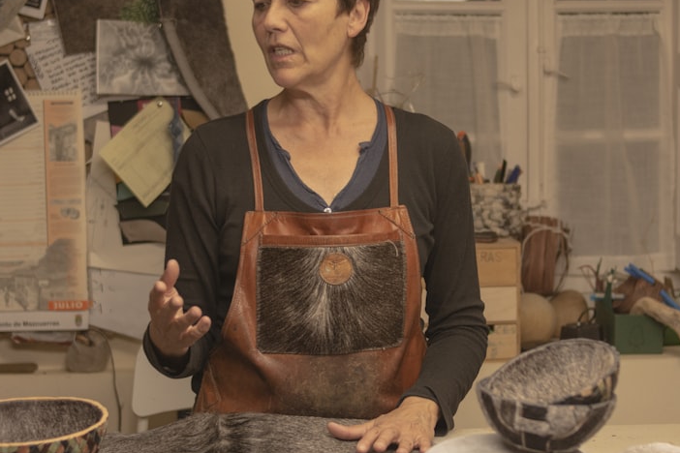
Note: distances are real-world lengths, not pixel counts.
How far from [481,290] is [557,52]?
106 centimetres

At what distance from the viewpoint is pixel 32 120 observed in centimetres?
329

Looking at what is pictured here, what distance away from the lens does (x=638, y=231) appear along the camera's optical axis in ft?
12.9

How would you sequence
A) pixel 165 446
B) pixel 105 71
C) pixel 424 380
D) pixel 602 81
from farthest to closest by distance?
1. pixel 602 81
2. pixel 105 71
3. pixel 424 380
4. pixel 165 446

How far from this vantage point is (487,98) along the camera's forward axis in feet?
12.7

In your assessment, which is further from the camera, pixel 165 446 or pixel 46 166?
pixel 46 166

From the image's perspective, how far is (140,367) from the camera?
2967 mm

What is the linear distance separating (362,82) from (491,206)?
0.65m

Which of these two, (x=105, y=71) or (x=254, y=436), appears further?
(x=105, y=71)

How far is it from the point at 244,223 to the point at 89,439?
2.37 ft

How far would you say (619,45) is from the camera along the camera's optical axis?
12.7 ft

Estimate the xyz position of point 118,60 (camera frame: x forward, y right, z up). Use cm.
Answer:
(325, -65, 49)

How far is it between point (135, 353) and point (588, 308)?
148 centimetres

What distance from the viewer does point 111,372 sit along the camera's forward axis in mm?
3334

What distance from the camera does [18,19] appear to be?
326 centimetres

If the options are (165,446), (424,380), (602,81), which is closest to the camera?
(165,446)

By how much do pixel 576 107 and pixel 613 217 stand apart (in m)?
0.41

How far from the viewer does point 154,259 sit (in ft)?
10.9

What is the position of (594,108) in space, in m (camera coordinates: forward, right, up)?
(3.89, 0.90, 0.42)

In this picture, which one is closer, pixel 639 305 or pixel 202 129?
pixel 202 129

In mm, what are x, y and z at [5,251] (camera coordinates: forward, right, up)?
(3298, -992, -73)

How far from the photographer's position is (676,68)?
382cm

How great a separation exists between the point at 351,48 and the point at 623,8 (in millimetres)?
2116
